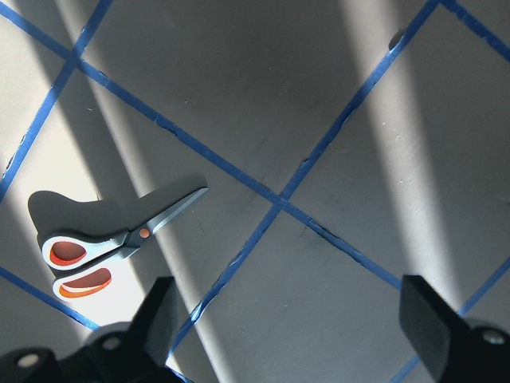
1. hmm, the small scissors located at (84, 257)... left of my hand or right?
left
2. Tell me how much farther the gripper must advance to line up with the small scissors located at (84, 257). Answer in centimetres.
20.7 centimetres
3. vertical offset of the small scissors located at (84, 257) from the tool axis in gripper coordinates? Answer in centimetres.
down 7.5 centimetres
